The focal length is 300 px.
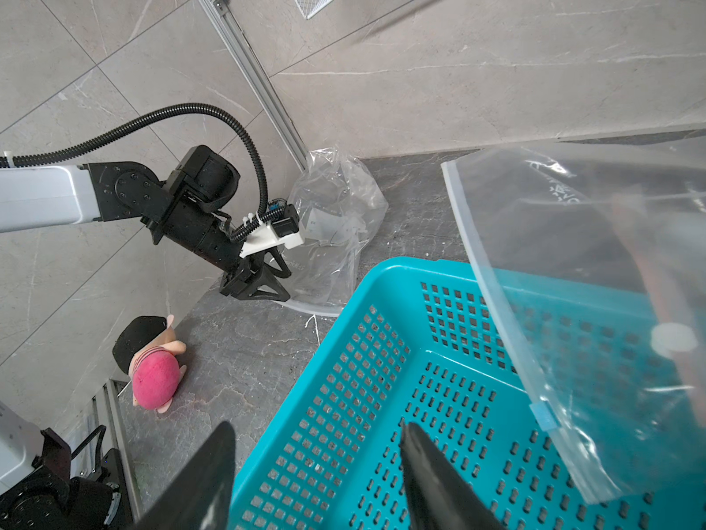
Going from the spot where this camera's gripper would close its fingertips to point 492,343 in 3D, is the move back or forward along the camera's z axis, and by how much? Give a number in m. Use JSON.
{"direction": "forward", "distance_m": 0.179}

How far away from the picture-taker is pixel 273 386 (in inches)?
15.98

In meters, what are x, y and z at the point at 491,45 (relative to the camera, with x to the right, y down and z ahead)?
(0.193, -0.288, 0.442)

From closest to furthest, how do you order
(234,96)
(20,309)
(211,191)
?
(211,191)
(20,309)
(234,96)

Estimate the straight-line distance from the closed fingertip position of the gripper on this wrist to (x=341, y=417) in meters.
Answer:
0.203

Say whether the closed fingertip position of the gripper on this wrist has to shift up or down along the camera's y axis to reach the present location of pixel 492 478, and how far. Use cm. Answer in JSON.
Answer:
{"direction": "down", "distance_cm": 10.7}

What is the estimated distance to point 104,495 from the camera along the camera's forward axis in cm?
37.2

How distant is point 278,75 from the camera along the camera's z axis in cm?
71.1

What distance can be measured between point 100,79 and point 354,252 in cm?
58.7

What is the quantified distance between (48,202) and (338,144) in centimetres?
60.1

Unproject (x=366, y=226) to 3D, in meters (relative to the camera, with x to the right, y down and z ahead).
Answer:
(0.020, -0.063, 0.527)

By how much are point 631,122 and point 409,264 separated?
14.69 inches

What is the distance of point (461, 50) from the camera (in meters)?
0.468

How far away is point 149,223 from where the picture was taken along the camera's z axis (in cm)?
34.3

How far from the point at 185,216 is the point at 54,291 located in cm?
42.1

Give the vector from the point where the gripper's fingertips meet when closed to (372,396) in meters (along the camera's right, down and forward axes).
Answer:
(0.027, 0.074, 0.210)

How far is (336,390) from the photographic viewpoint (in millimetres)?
273

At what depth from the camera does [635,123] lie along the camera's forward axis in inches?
16.57

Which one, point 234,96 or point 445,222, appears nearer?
point 445,222

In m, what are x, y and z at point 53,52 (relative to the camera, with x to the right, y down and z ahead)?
(-0.541, -0.357, 0.478)

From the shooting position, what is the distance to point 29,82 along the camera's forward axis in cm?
46.3

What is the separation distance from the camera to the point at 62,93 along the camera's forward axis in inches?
19.45

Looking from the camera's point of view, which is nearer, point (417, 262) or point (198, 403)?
point (417, 262)

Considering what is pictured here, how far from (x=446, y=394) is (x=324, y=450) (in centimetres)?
12.9

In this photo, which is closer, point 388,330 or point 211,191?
point 388,330

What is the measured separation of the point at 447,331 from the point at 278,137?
71.4 centimetres

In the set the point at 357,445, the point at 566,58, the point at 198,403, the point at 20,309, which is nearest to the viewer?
the point at 357,445
